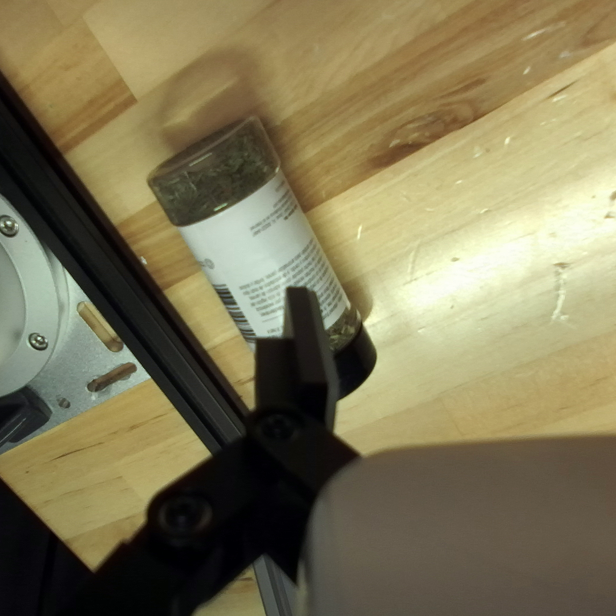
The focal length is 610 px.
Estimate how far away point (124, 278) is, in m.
0.25
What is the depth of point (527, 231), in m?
0.23
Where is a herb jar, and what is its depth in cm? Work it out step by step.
Location: (263, 244)
Edges: (218, 294), (317, 243)
Size in the image = √((317 − 218)² + (294 − 243)²) = 111 px
Real size ≈ 4.1 cm
Distance from the camera = focal length × real size / size in the image = 610 × 4.1 / 111 = 22.5 cm
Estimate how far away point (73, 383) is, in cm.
29.6
